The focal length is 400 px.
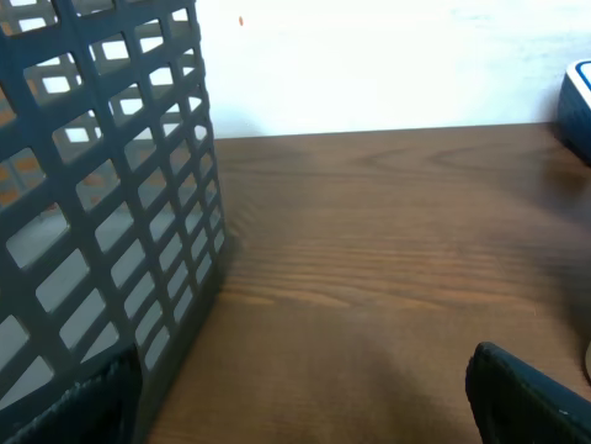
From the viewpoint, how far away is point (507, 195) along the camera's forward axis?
16.00 inches

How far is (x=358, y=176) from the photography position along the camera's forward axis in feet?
1.559

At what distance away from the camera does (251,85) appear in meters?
0.571

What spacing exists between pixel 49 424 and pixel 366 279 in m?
0.288

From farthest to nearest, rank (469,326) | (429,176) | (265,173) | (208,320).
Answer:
(265,173)
(429,176)
(208,320)
(469,326)

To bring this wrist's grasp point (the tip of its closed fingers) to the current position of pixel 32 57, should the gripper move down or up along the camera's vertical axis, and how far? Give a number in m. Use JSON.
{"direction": "up", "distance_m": 0.090}

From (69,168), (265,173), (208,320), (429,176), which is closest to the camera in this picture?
(69,168)

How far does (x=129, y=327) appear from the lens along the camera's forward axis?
0.680 feet

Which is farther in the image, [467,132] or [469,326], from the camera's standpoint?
[467,132]

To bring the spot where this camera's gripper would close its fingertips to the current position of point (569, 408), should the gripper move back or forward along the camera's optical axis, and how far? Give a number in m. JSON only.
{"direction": "back", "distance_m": 0.033}

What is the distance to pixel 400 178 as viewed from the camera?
46.0cm

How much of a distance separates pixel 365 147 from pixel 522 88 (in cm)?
21.6

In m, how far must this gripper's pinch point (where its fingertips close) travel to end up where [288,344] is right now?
0.204

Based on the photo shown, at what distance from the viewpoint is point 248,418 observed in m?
0.249

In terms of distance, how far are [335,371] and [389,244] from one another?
0.140 meters

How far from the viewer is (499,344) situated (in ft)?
0.888

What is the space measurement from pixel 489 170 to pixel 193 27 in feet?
1.150

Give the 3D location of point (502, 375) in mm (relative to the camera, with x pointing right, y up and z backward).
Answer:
(41, -31, -79)

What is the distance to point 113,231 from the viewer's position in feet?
0.645

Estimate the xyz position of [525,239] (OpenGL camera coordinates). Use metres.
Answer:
(0.204, -0.016, -0.351)

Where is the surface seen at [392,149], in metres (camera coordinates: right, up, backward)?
(0.126, 0.094, -0.521)

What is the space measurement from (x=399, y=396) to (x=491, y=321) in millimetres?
94

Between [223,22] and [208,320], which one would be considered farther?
[223,22]

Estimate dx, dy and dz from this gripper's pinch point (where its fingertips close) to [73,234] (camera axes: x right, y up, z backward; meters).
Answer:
(-0.090, 0.029, -0.066)

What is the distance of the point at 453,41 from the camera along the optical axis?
494mm

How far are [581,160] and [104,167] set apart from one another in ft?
1.582

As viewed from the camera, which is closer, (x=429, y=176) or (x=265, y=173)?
(x=429, y=176)
